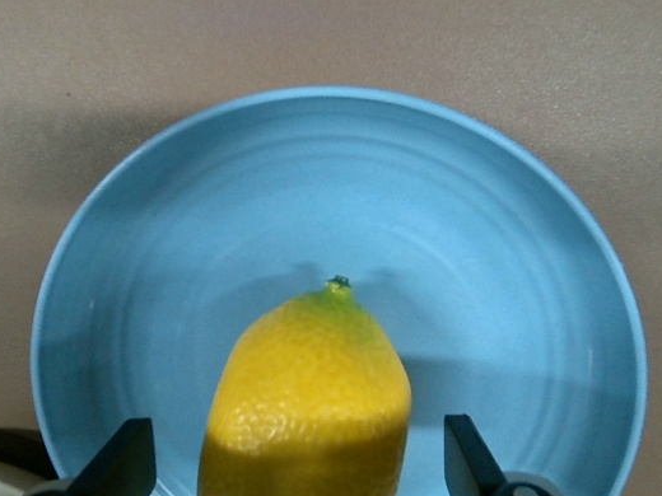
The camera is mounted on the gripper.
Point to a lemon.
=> (x=304, y=427)
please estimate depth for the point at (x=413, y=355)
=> around 17.4 cm
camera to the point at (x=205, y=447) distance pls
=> around 13.4 cm
